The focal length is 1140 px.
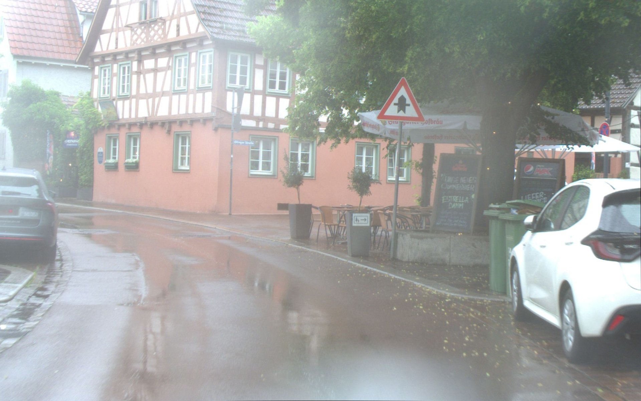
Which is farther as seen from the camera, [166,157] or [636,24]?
[166,157]

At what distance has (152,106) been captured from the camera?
129 ft

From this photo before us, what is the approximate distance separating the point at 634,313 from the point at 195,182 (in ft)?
95.9

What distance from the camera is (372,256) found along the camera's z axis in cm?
1951

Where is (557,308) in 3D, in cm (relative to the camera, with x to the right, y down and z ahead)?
(213, 99, 1020)

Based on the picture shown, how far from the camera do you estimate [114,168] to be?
42143mm

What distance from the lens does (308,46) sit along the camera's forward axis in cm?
2889

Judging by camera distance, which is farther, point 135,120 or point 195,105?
point 135,120

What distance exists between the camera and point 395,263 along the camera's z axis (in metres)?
18.8

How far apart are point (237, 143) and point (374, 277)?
19.6m

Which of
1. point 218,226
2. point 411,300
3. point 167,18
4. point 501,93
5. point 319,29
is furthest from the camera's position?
point 167,18

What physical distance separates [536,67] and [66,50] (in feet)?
118

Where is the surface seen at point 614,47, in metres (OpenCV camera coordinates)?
(4.41, -2.20, 17.02)

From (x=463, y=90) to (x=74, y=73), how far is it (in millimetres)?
32446

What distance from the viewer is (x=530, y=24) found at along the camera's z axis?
17.1m

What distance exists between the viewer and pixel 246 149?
118ft

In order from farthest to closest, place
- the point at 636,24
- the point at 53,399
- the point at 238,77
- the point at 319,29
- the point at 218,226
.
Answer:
the point at 238,77
the point at 218,226
the point at 319,29
the point at 636,24
the point at 53,399

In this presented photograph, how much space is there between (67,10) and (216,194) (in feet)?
62.1

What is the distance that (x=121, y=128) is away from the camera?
136ft

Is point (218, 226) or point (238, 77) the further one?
point (238, 77)

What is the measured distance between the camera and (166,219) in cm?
3178

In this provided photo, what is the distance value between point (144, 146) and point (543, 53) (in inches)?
981

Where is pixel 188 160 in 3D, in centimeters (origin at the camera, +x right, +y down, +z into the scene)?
(-429, -117, 3779)
